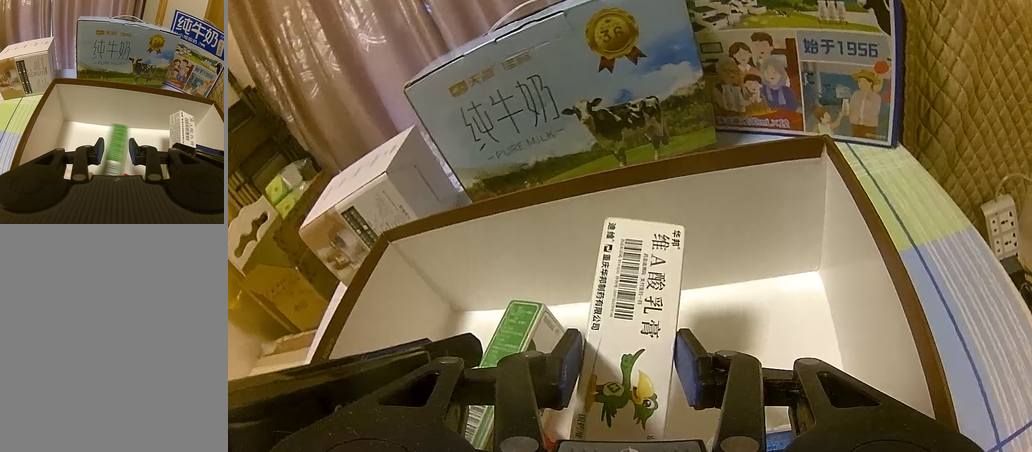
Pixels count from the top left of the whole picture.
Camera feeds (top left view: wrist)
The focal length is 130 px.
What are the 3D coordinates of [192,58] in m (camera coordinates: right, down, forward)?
(0.268, -0.177, 0.341)

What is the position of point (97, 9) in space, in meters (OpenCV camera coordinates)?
(-0.147, -0.932, 0.898)

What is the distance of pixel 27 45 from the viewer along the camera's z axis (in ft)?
0.902

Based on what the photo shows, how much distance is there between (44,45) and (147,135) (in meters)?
0.348

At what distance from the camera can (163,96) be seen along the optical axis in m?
0.226

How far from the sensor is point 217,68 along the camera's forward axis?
12.12 inches

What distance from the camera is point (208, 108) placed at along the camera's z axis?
0.780ft

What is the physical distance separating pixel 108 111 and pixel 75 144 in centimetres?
9.7

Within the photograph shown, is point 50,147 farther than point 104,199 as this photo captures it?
Yes

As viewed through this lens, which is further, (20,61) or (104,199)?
(20,61)

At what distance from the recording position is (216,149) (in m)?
0.145

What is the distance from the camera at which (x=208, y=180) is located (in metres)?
0.046

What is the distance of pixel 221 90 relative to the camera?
48.3cm

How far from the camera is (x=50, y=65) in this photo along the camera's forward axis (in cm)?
29.5

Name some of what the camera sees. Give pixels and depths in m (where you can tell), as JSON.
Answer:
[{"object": "smaller white box", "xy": [27, 65], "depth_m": 0.257}, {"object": "motion-blurred green box", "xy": [117, 147], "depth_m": 0.198}, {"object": "big open box", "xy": [103, 103], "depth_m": 0.243}, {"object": "table", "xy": [3, 123]}, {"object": "sky-blue milk carton", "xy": [125, 56], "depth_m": 0.309}]

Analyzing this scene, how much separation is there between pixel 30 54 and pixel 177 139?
1.154 ft

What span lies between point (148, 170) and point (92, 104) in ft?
0.632
